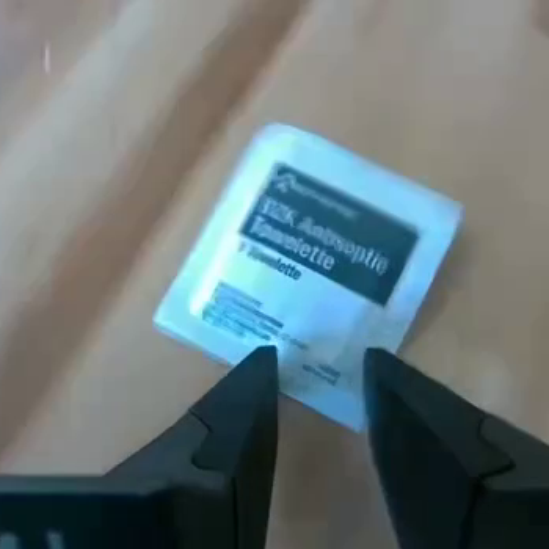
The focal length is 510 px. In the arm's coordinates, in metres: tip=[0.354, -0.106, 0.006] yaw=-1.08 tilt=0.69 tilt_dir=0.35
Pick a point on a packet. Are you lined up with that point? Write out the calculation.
Packet: at (309, 275)
Spot straight below the gripper: (328, 375)
Offset right in the image ≈ -0.004 m
Offset up in the image ≈ 0.022 m
Image right, in the arm's axes = (cos(yaw), sin(yaw)) = (cos(-1.08), sin(-1.08)) = (0.471, -0.882)
Image up, in the arm's axes = (-sin(yaw), cos(yaw)) = (0.882, 0.471)
Move = offset right × image right + offset up × image up = -0.004 × (0.471, -0.882) + 0.022 × (0.882, 0.471) = (0.018, 0.014) m
New position = tip + move = (0.354, -0.106) + (0.018, 0.014) = (0.372, -0.092) m
Length of the move = √(0.018² + 0.014²) = 0.023 m
Lined up (within 0.02 m)? 0.023 ≥ 0.02, so no
